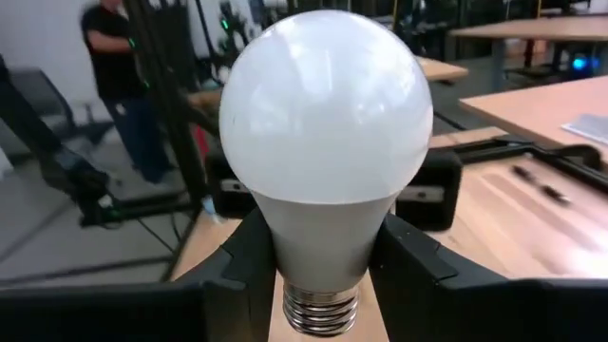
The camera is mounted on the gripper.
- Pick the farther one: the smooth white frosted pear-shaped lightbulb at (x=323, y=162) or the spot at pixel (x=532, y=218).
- The spot at pixel (x=532, y=218)
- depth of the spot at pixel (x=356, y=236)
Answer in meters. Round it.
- 0.08 meters
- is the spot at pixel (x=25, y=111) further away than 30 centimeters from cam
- Yes
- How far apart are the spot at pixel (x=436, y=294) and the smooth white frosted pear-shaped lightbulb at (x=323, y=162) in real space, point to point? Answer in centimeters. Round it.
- 3 centimeters
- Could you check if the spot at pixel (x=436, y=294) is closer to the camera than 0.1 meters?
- Yes
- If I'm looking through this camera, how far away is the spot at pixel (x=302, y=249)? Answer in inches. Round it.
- 3 inches
